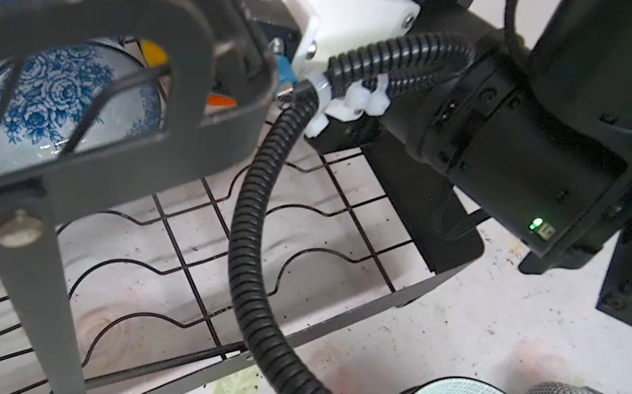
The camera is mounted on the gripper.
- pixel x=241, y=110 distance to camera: 3.8 in
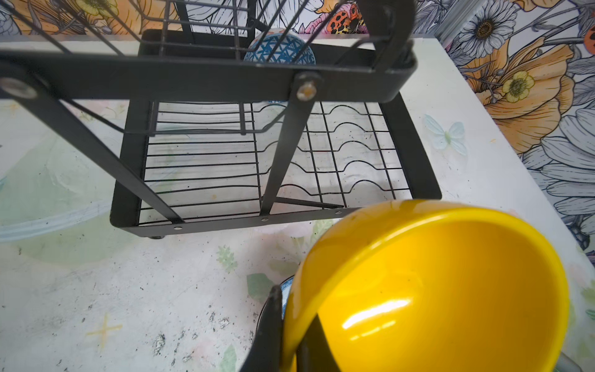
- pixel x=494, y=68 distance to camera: 21.4 in
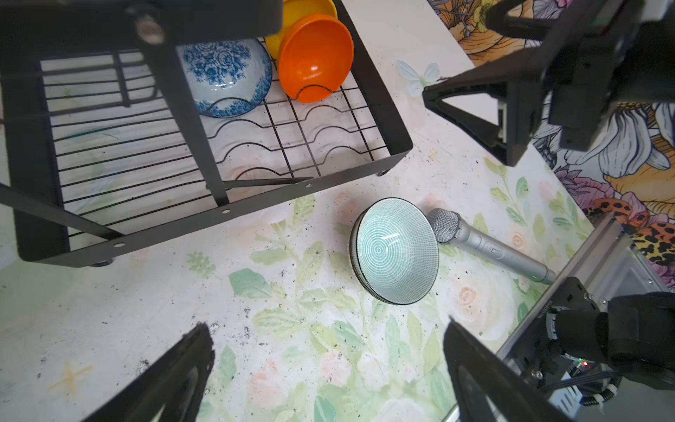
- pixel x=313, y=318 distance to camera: 11.6 in
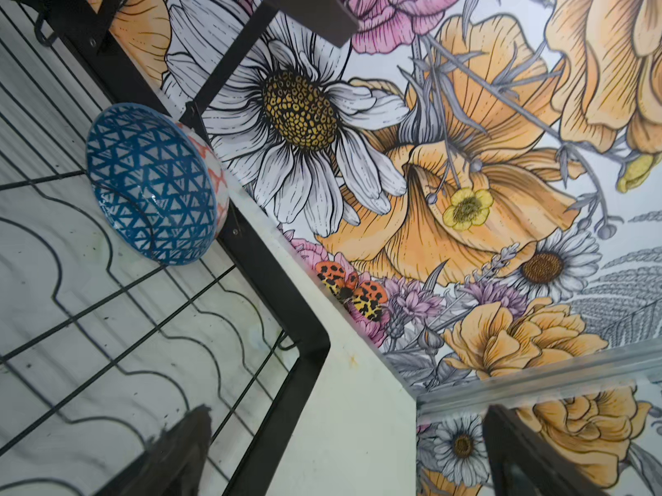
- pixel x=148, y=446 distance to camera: 7.8 in
